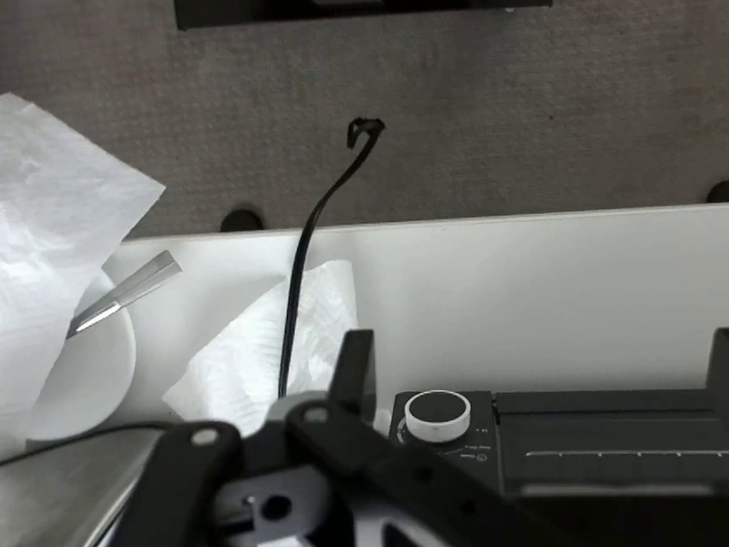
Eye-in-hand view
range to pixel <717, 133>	1073 millimetres.
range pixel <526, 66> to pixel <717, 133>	366 millimetres.
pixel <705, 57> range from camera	1047 millimetres.
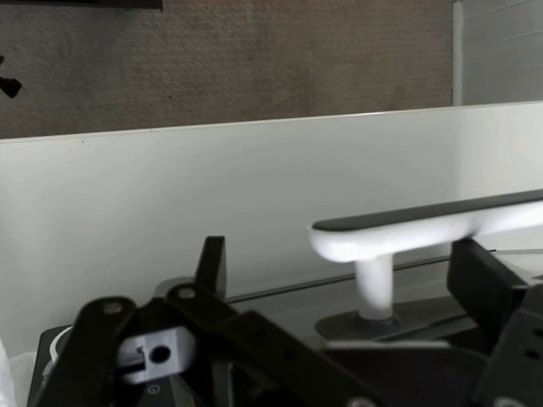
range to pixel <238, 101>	1064 millimetres.
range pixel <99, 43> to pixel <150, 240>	800 millimetres.
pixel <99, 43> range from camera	930 millimetres.
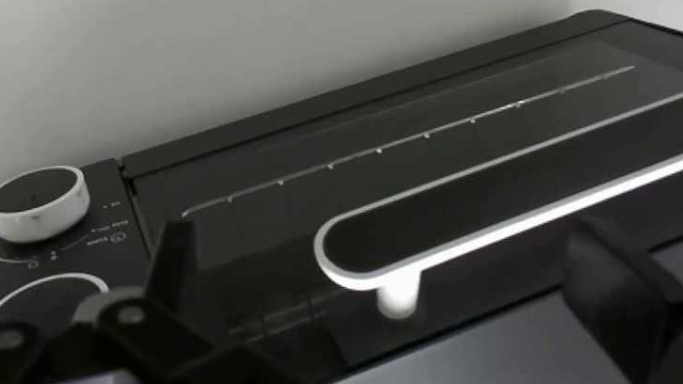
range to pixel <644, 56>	348 millimetres.
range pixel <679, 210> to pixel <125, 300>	203 millimetres.
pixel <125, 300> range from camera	114 millimetres.
